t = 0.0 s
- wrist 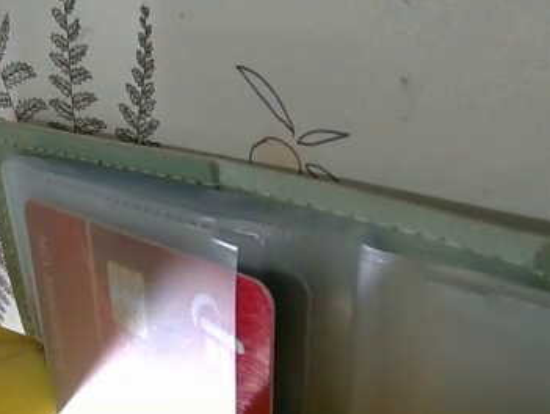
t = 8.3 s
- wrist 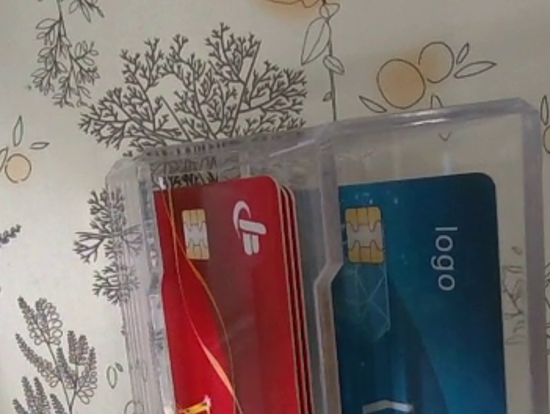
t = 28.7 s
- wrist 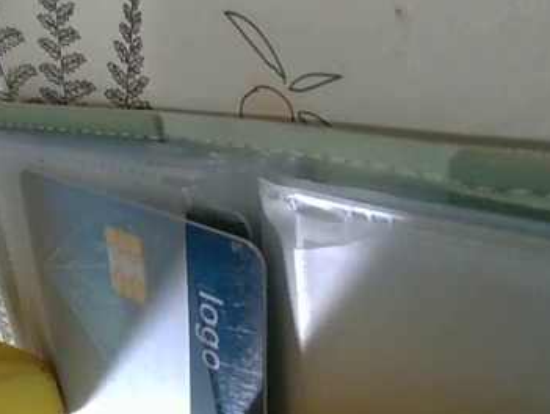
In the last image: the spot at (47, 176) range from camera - 4.5 in
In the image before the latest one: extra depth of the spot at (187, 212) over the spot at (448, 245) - 0.8 in
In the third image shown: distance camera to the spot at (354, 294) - 3.0 in
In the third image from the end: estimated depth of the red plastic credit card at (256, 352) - 3.1 in
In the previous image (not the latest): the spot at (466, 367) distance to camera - 4.2 in
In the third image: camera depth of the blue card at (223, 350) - 3.6 in
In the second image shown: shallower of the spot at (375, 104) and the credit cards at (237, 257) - The credit cards at (237, 257)
